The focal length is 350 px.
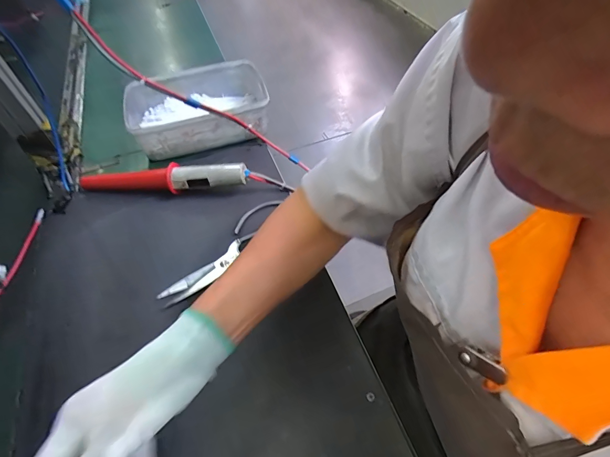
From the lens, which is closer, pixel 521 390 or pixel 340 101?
pixel 521 390

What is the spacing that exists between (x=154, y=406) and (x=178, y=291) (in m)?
0.186

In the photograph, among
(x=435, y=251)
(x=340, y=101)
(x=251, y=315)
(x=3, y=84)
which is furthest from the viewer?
(x=340, y=101)

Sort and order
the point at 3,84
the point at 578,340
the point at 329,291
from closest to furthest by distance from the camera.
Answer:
1. the point at 578,340
2. the point at 329,291
3. the point at 3,84

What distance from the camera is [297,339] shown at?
0.374 metres

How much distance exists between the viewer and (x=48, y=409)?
34.5cm

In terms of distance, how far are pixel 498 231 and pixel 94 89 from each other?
2.720ft

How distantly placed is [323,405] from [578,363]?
0.245 m

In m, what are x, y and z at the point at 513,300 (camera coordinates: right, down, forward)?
(0.111, 0.038, 0.187)

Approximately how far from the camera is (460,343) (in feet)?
0.734

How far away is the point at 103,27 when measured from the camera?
1.035 metres

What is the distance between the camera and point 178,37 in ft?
3.515

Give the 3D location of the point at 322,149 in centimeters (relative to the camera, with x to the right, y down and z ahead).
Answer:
(8.4, -39.0, 172.5)

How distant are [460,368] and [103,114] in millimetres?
831

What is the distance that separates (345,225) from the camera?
0.332 m

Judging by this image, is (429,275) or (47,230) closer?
(429,275)

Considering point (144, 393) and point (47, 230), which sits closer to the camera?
point (144, 393)

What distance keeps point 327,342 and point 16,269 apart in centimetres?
41.0

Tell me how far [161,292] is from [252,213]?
0.514 feet

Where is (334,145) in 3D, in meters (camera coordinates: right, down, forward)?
(0.146, -0.407, 1.733)

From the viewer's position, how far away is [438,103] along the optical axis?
9.06 inches

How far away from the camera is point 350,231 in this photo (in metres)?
0.339

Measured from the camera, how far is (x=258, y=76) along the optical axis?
0.666 meters
